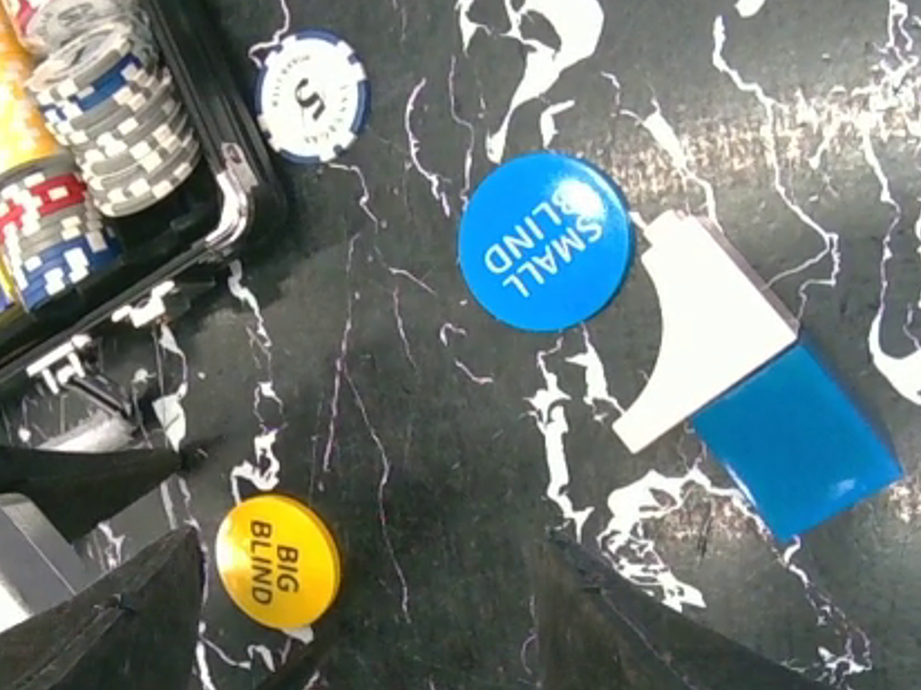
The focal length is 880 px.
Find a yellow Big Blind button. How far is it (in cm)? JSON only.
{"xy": [278, 561], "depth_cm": 31.7}
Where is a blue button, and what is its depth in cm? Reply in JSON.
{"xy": [546, 246], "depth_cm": 24.9}
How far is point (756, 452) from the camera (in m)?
0.21
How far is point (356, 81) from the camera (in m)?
0.27
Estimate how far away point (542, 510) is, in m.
0.27
